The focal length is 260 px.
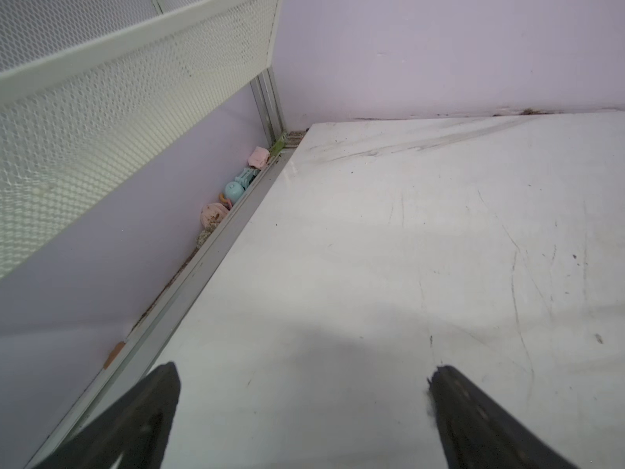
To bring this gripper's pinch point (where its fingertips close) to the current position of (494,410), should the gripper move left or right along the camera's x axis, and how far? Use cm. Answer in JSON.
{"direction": "right", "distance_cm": 5.1}

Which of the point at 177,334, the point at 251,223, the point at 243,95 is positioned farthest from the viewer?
the point at 243,95

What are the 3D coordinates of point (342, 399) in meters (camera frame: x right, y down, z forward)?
(0.019, 0.099, 0.171)

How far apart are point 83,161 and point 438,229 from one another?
259 millimetres

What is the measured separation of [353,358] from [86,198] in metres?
0.18

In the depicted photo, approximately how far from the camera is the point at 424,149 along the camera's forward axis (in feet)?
1.15

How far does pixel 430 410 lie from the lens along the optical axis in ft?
0.52

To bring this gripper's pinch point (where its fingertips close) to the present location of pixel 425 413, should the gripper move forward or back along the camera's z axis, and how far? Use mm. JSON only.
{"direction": "forward", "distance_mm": 61}

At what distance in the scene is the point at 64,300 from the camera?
0.795 ft

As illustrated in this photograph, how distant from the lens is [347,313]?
0.21m

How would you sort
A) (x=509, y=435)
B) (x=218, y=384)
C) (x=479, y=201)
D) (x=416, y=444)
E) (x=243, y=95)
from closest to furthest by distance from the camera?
(x=509, y=435) → (x=416, y=444) → (x=218, y=384) → (x=479, y=201) → (x=243, y=95)

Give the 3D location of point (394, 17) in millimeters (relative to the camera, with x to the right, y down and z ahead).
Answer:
(106, -262, 336)

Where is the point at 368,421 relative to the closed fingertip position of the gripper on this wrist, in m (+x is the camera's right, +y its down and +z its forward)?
(0.034, 0.056, 0.064)

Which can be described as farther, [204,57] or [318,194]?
[318,194]

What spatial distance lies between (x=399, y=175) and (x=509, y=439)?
286 millimetres

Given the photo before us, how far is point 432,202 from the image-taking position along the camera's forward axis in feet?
0.91

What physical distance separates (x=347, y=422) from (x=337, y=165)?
287mm

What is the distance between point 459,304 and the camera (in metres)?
0.20

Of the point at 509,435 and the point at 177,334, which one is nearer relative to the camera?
the point at 509,435

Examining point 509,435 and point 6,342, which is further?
point 6,342

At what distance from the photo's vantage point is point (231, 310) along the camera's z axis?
0.23m

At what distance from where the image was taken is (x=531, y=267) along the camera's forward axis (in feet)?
0.67

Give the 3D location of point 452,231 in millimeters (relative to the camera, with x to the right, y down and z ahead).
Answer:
(130, -3, 244)

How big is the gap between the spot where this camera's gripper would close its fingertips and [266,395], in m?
0.10

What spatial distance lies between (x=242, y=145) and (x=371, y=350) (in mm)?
391

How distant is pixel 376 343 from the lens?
0.621 ft

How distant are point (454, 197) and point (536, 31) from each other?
21.0cm
